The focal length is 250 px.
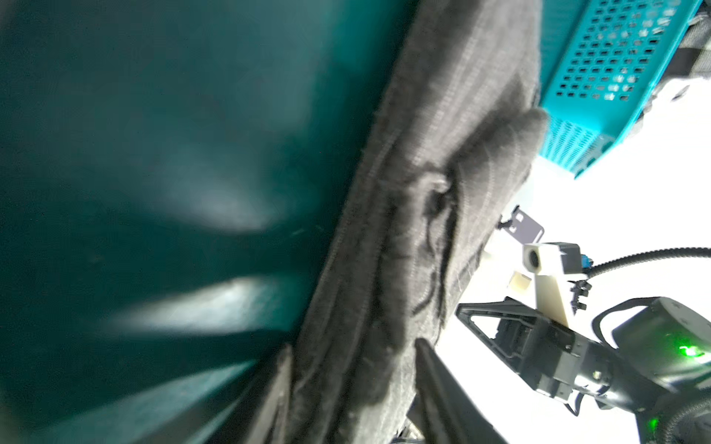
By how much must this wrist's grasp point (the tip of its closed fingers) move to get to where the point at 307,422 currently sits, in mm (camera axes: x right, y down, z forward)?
(-16, 22, 1)

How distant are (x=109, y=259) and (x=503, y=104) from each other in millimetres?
118

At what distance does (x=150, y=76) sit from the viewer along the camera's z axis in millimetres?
36

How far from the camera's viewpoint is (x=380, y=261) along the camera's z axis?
0.265ft

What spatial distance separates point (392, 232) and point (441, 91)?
1.54 inches

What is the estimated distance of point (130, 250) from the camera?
0.140 ft

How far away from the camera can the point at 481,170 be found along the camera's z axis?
0.294ft

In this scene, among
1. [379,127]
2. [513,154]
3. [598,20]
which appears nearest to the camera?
[379,127]

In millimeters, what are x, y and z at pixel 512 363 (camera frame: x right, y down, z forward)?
(184, 157, 284)

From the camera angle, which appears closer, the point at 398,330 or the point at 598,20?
the point at 398,330

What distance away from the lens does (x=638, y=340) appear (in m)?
0.25

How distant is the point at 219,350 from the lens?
6.8 cm

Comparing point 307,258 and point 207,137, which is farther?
point 307,258

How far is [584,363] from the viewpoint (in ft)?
0.86

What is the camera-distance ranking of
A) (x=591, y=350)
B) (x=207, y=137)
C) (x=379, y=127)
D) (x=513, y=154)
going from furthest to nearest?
(x=591, y=350) → (x=513, y=154) → (x=379, y=127) → (x=207, y=137)

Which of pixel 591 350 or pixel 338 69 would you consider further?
pixel 591 350

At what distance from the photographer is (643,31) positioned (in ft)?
0.97

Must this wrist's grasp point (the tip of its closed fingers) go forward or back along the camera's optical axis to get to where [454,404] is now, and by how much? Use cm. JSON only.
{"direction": "back", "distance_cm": 2.7}

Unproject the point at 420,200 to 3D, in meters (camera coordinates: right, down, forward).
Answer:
(0.021, -0.005, 0.076)

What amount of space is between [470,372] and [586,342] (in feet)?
1.85

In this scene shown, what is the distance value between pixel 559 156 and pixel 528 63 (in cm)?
53.8

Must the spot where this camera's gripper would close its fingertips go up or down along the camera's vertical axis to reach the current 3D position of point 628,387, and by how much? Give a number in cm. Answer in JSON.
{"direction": "down", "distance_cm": 11.4}

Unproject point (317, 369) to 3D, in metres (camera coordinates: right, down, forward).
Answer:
(-0.012, 0.052, 0.091)

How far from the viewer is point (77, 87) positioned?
0.03 m

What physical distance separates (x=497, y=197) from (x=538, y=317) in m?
0.26

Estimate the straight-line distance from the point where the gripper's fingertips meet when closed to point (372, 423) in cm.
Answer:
2.5
